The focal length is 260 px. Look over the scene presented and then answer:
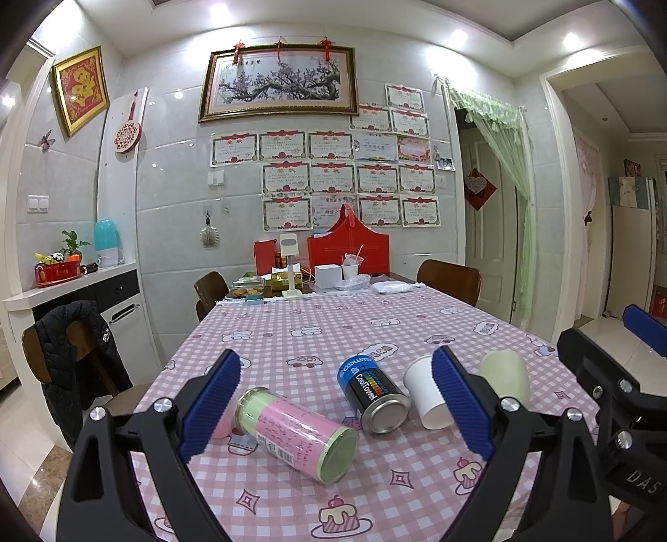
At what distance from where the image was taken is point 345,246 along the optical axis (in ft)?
4.15

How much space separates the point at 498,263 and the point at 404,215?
125.8cm

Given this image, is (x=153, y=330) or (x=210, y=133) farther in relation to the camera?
(x=153, y=330)

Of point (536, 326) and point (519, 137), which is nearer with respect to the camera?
point (519, 137)

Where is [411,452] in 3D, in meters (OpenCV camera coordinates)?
(0.090, 0.207, 0.236)

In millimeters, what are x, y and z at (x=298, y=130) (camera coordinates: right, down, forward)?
(-198, -802, 1323)

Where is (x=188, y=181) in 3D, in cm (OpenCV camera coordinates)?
(-82.2, -51.5, 125.0)

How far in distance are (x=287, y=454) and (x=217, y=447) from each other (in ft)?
0.38

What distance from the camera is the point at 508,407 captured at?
0.203ft

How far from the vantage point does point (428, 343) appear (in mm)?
520

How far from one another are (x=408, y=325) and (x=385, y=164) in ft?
3.72

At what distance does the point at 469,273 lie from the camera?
0.94m

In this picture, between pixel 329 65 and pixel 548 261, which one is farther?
pixel 548 261

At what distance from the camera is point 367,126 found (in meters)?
1.39

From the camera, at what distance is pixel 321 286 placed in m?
1.08

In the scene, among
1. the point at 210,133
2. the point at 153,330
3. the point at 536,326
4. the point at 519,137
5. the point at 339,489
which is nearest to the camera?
the point at 339,489

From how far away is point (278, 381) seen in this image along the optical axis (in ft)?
1.33

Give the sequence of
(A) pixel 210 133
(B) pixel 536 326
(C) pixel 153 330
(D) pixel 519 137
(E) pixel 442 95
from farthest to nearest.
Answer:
(B) pixel 536 326 > (D) pixel 519 137 > (E) pixel 442 95 > (C) pixel 153 330 > (A) pixel 210 133

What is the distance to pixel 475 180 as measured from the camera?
2118mm

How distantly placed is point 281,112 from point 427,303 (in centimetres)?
126.6

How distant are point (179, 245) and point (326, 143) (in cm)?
102.4

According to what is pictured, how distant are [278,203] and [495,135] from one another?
5.569ft

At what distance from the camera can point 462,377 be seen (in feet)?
0.27
